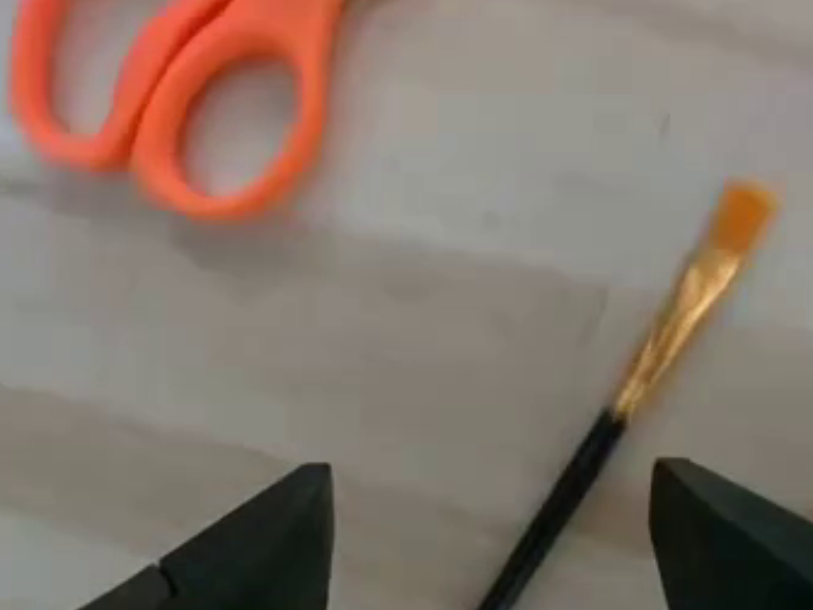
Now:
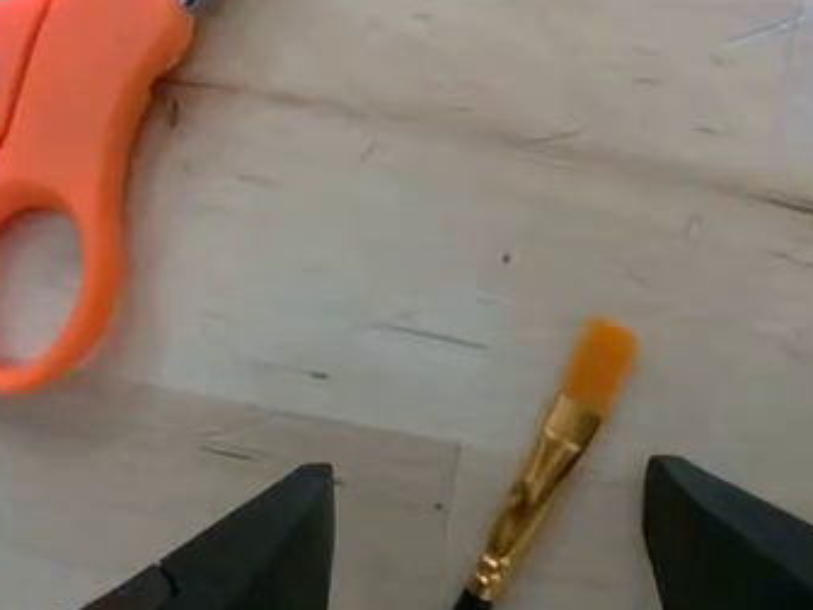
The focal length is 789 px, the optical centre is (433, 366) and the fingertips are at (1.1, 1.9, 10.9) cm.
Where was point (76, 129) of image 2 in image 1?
out of view
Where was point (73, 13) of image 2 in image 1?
out of view
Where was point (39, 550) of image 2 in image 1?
[221, 362]
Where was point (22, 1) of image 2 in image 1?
out of view
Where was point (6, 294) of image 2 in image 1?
[218, 133]
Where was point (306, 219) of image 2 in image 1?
[488, 80]
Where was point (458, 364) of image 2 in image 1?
[613, 215]
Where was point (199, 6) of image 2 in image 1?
out of view
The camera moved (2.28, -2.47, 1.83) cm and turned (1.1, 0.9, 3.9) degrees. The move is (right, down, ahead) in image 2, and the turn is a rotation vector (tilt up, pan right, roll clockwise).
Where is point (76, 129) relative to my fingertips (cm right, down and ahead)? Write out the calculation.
Same point in image 1: out of view, so can't triangulate
Estimated depth ≈ 11.0 cm
Right of the camera = (x - centre x) · depth / focal length = (76 - 433) · 11.0 / 789 = -5.0 cm
Down from the camera = (y - centre y) · depth / focal length = (129 - 366) · 11.0 / 789 = -3.3 cm
From the fingertips = (right, down, depth) - fingertips = (-5.0, -3.3, 11.0) - (1.1, 1.9, 10.9) = (-6.1, -5.2, 0.1) cm
Would closing now pinch that exact spot? no
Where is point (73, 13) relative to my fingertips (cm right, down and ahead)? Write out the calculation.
Same point in image 1: out of view, so can't triangulate
Estimated depth ≈ 10.7 cm
Right of the camera = (x - centre x) · depth / focal length = (73 - 433) · 10.7 / 789 = -4.9 cm
Down from the camera = (y - centre y) · depth / focal length = (13 - 366) · 10.7 / 789 = -4.8 cm
From the fingertips = (right, down, depth) - fingertips = (-4.9, -4.8, 10.7) - (1.1, 1.9, 10.9) = (-6.0, -6.7, -0.2) cm
Would closing now pinch that exact spot? no
